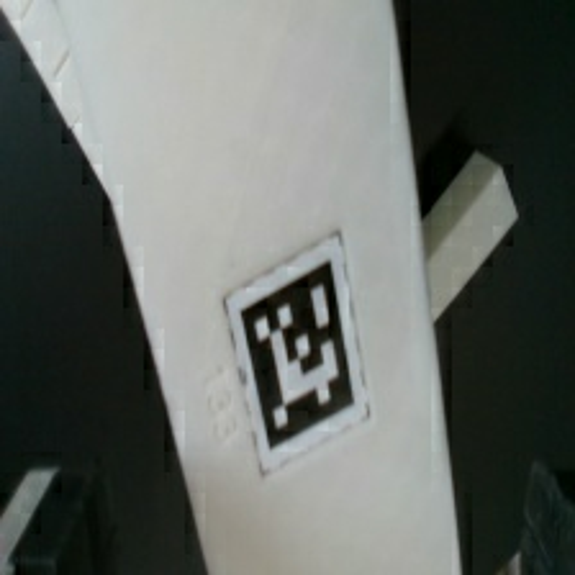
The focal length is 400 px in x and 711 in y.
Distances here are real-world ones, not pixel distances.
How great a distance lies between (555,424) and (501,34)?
0.162 m

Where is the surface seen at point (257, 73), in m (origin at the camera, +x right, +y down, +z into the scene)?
(-0.006, -0.022, 0.075)

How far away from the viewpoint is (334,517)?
93mm

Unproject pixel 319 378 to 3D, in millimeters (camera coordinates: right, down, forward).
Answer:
(6, 12, 87)

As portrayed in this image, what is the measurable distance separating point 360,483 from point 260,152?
47mm

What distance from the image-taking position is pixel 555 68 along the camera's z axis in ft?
0.804

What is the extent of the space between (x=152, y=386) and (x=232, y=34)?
0.218 m

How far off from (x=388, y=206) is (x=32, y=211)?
0.236 meters

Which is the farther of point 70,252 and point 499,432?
point 499,432

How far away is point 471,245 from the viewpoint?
0.756ft

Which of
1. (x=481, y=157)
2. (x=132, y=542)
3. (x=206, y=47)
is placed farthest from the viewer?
(x=132, y=542)

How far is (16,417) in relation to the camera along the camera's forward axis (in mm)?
264

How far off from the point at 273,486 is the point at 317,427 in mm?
12

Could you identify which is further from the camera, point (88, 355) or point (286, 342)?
point (88, 355)

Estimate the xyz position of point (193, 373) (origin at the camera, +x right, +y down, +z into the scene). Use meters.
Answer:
(-0.020, 0.011, 0.085)

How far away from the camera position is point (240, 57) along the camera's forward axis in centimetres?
7.5

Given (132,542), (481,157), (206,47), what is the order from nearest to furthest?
(206,47)
(481,157)
(132,542)

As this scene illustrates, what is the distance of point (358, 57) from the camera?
7.6cm

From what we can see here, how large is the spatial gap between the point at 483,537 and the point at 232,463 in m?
0.280

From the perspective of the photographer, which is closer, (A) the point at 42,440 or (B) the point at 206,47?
(B) the point at 206,47

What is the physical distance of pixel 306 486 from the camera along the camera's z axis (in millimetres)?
91

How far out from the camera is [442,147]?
9.83 inches

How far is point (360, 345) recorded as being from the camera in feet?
0.282
